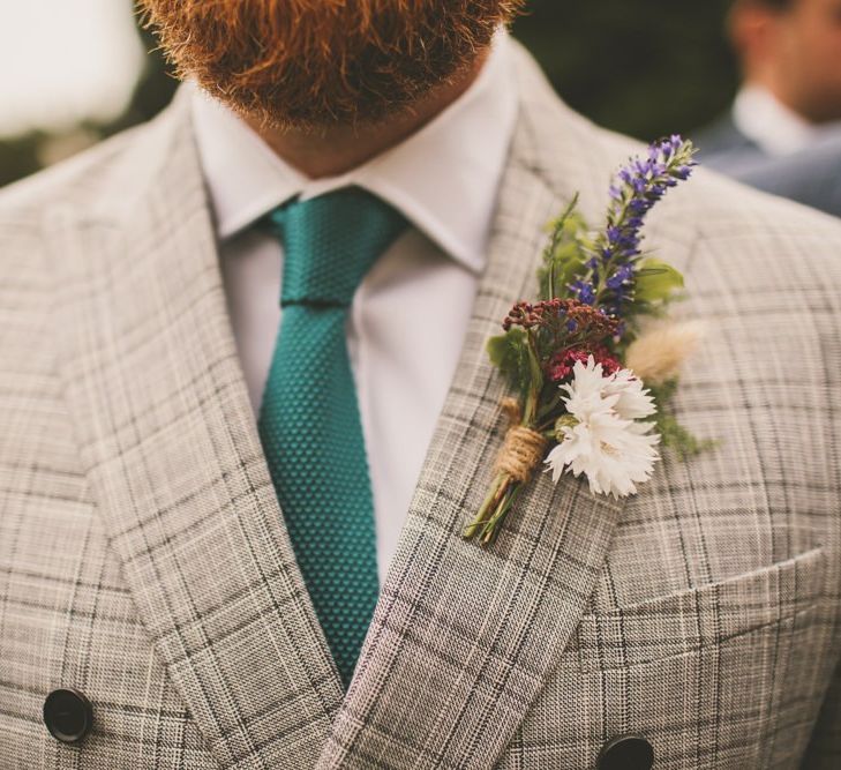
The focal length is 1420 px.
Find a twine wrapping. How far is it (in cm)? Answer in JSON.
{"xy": [519, 446], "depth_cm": 62.9}
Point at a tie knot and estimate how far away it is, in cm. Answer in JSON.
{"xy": [332, 244], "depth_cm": 70.1}
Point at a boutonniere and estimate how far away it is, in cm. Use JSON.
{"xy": [595, 351], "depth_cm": 62.6}
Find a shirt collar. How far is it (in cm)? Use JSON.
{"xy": [397, 174], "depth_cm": 70.6}
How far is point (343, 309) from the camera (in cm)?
70.1
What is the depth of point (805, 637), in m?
0.66
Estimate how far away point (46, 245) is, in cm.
73.1
